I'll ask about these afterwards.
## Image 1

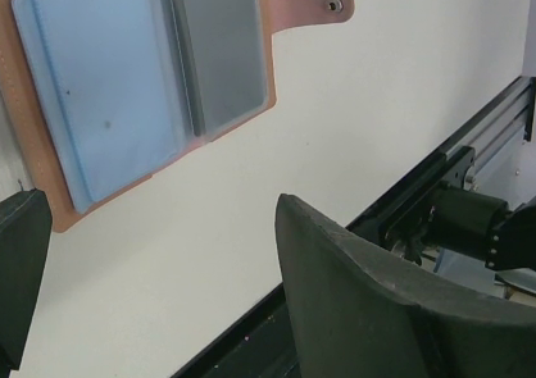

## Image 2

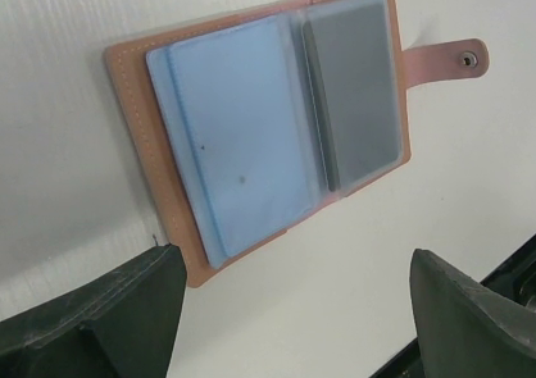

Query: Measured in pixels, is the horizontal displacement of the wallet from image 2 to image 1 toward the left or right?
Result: left
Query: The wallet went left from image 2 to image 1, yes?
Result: yes
